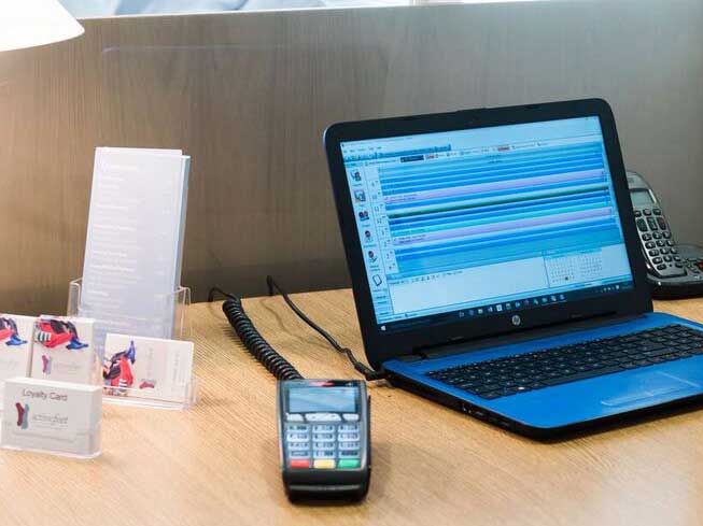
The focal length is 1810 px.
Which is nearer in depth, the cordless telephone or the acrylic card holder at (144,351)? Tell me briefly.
Pretty sure it's the acrylic card holder.
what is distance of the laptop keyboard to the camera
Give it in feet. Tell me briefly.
Roughly 6.1 feet from the viewpoint.
